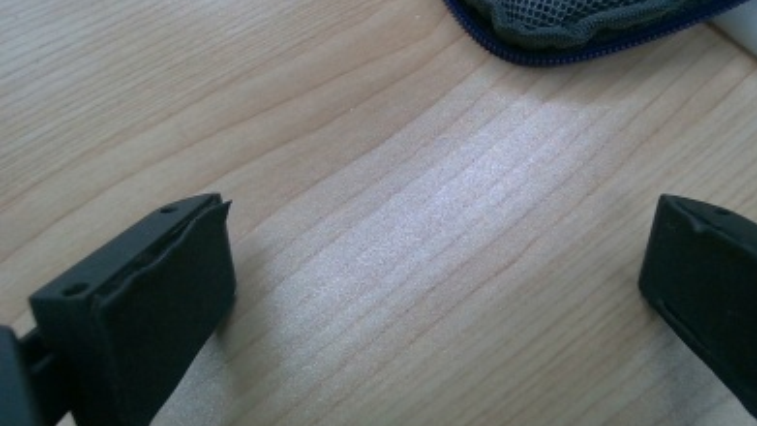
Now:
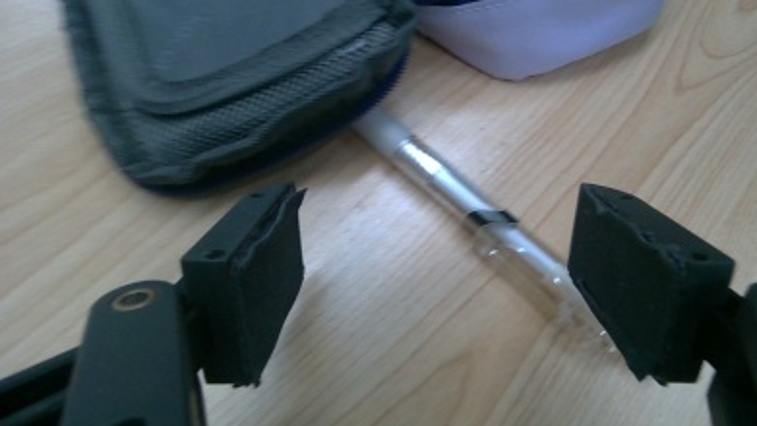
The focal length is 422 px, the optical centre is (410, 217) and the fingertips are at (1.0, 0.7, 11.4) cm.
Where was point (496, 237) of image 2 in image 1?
out of view
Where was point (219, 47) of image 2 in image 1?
out of view
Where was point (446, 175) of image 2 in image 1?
out of view
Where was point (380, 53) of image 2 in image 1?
out of view
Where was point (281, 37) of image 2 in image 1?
out of view
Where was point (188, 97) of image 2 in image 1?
out of view
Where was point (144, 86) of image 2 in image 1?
out of view
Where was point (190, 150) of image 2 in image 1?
[582, 8]
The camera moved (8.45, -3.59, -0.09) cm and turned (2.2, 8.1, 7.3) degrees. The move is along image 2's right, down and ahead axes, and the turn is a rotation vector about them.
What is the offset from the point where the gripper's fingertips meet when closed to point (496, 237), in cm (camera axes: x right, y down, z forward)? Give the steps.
In image 1: out of view, so can't triangulate
Estimated depth ≈ 12.6 cm
Right of the camera = (x - centre x) × depth / focal length = (496 - 410) × 12.6 / 422 = 2.6 cm
Down from the camera = (y - centre y) × depth / focal length = (237 - 217) × 12.6 / 422 = 0.6 cm
From the fingertips = (right, down, depth) - fingertips = (2.6, 0.6, 12.6) - (1.0, 0.7, 11.4) = (1.6, -0.1, 1.2) cm
If I closed now, would that point be between the fingertips? maybe
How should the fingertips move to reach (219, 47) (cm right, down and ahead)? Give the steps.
In image 1: out of view, so can't triangulate
Estimated depth ≈ 12.8 cm
Right of the camera = (x - centre x) × depth / focal length = (219 - 410) × 12.8 / 422 = -5.8 cm
Down from the camera = (y - centre y) × depth / focal length = (47 - 217) × 12.8 / 422 = -5.2 cm
From the fingertips = (right, down, depth) - fingertips = (-5.8, -5.2, 12.8) - (1.0, 0.7, 11.4) = (-6.8, -5.9, 1.4) cm
If I closed now, would that point be between the fingertips? no
